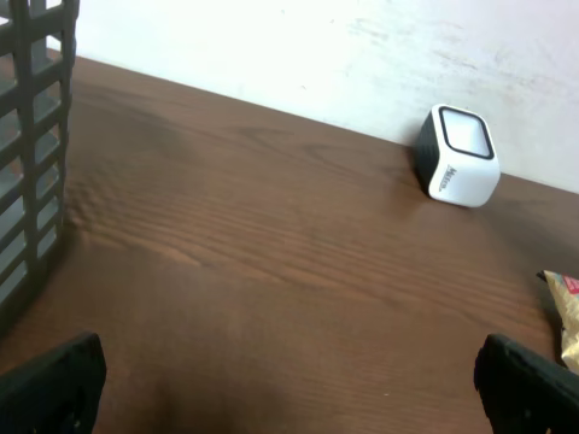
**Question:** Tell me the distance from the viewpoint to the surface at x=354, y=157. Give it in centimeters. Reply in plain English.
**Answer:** From the viewpoint of this photo, the surface at x=354, y=157 is 52.8cm away.

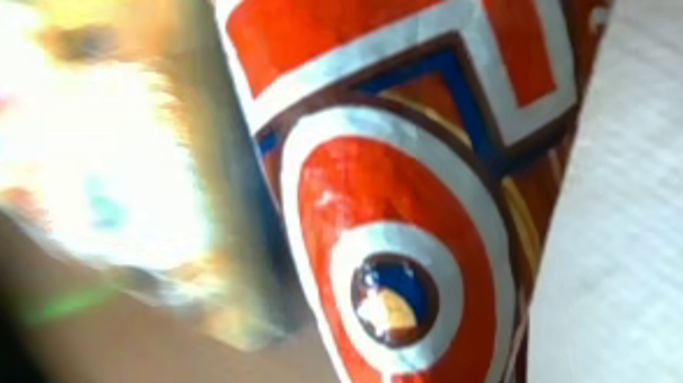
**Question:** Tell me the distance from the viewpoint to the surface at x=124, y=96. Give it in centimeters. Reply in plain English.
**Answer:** From the viewpoint of this photo, the surface at x=124, y=96 is 20.8cm away.

